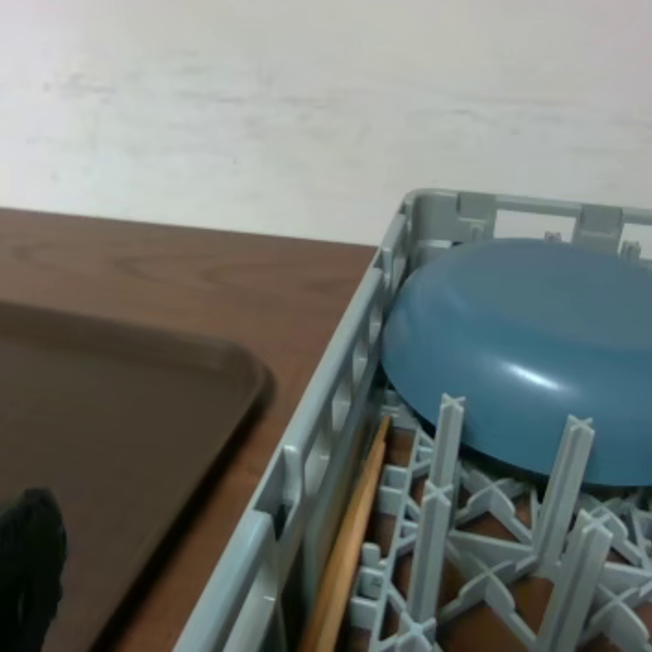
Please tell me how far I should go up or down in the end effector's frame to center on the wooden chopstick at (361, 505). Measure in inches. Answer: 5 in down.
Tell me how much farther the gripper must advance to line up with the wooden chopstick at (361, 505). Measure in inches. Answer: 6 in.
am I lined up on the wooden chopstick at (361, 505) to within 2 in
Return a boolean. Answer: False
